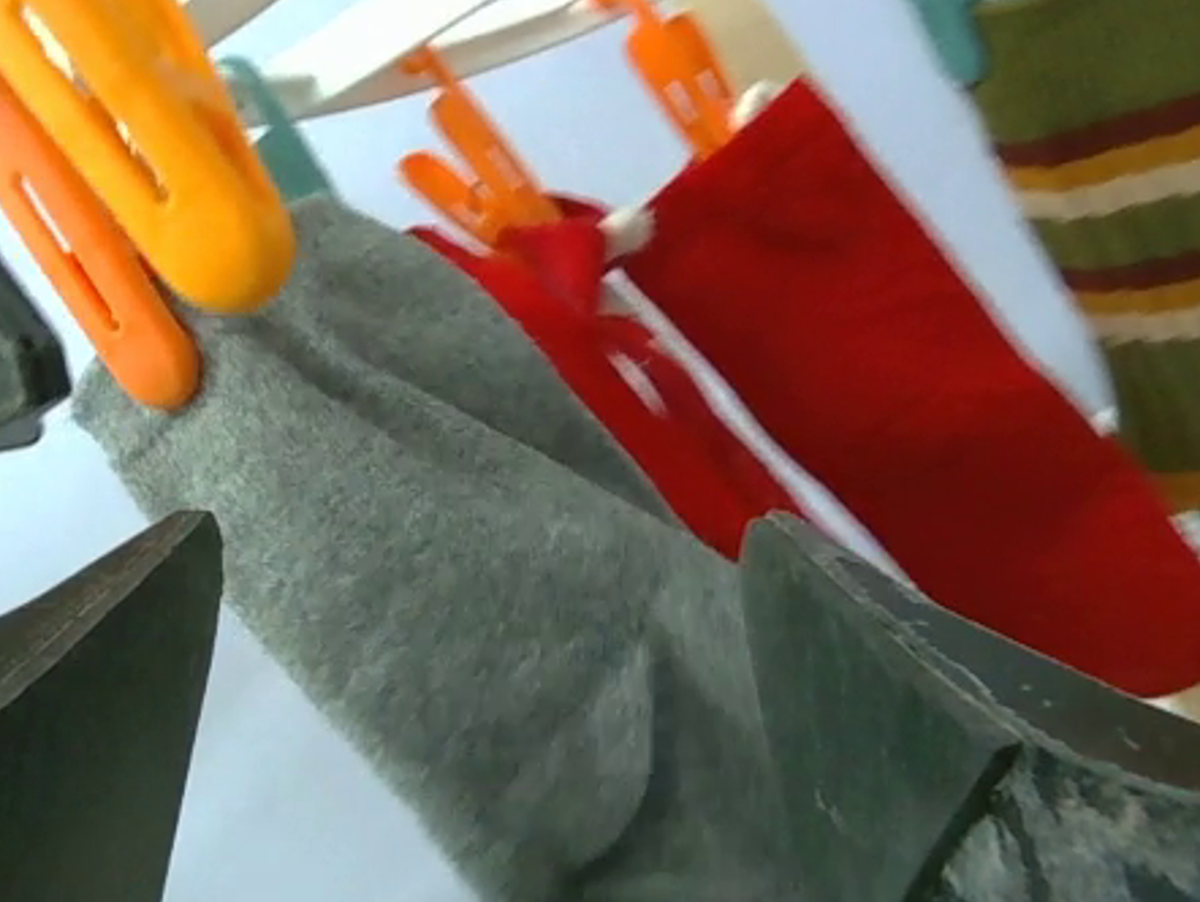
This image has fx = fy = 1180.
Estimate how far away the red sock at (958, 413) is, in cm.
34.4
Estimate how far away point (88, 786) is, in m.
0.101
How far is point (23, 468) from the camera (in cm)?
71.6
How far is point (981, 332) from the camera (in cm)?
34.2
